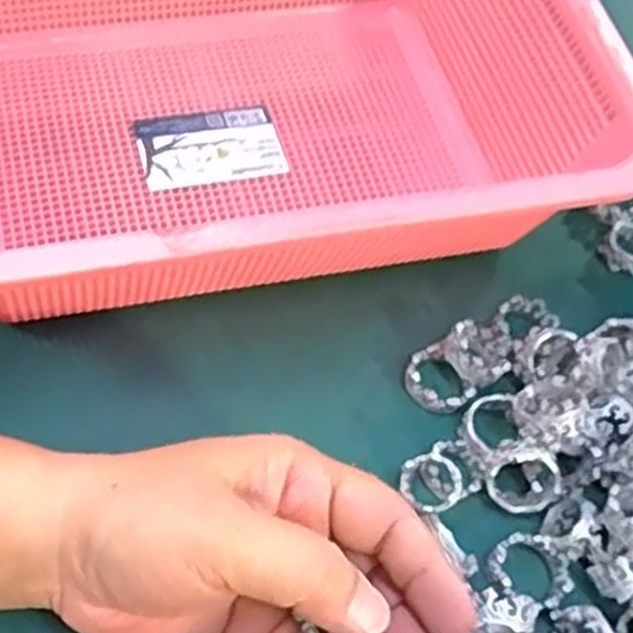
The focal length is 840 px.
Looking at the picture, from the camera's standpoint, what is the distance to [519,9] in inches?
16.20

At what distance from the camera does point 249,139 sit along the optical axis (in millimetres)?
407

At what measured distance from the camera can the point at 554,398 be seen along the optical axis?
34.4 centimetres

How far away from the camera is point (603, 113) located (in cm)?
36.7

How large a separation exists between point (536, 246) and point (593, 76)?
7.9cm

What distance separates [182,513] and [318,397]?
131 millimetres

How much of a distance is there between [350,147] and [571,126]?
10.1 centimetres

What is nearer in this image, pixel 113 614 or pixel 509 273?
pixel 113 614

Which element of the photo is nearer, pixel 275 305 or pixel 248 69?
pixel 275 305

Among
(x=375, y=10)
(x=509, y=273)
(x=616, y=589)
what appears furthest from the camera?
(x=375, y=10)

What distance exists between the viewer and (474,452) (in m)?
0.339

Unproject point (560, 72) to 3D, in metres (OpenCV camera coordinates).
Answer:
(0.105, -0.106, 0.391)

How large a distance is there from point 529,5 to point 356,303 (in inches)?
6.28

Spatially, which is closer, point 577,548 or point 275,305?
point 577,548

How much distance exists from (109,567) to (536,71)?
0.298 meters

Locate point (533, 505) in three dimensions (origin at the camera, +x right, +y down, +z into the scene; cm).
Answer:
(8.3, 7.3, 33.2)

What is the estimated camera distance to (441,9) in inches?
17.97

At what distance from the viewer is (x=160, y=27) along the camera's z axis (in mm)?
434

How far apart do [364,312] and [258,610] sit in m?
0.151

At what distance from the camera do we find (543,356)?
14.12 inches

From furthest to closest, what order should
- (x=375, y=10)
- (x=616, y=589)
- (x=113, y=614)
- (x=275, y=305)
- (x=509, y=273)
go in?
1. (x=375, y=10)
2. (x=509, y=273)
3. (x=275, y=305)
4. (x=616, y=589)
5. (x=113, y=614)

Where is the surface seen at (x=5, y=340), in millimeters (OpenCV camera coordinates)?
(-129, 10, 337)

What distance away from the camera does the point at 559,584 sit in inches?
12.60
